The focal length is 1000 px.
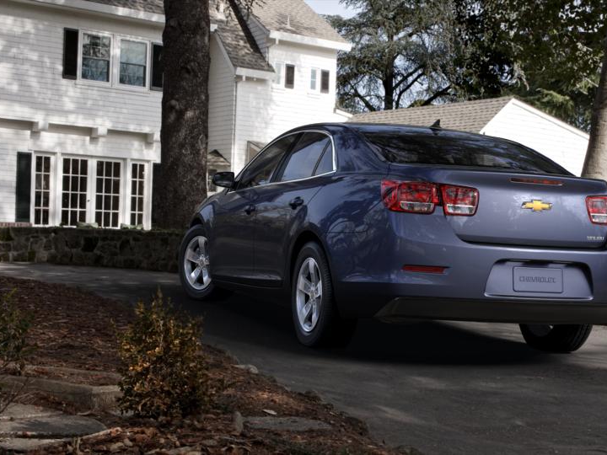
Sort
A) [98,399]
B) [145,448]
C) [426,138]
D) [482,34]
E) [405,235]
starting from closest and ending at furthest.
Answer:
[145,448] → [98,399] → [405,235] → [426,138] → [482,34]

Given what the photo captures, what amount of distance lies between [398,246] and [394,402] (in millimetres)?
1164

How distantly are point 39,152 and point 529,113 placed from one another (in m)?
14.9

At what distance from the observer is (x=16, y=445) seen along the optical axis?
3831 millimetres

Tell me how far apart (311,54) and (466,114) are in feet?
17.7

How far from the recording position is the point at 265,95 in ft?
93.1

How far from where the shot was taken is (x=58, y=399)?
4.78 m

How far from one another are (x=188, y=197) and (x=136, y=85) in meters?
10.9

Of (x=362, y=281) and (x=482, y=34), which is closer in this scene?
(x=362, y=281)

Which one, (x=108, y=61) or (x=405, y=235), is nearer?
(x=405, y=235)

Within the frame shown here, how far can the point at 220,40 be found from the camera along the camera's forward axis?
2840 cm

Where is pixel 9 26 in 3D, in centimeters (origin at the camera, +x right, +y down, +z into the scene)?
(-709, -486, 2415)

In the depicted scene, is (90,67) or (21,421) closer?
(21,421)

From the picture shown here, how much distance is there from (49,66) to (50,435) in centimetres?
2188

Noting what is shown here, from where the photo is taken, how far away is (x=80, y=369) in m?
5.62

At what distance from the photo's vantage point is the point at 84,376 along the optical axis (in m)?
5.35

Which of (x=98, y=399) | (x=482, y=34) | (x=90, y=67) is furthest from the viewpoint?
(x=482, y=34)

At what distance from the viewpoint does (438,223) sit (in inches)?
264

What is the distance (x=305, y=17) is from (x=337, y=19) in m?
16.3

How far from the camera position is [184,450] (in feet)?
12.8

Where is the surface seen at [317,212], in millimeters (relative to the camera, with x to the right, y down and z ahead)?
(103, -109, 7386)

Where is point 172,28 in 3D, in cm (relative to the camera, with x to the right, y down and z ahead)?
(-203, -309, 1546)

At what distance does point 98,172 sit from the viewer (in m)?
25.7
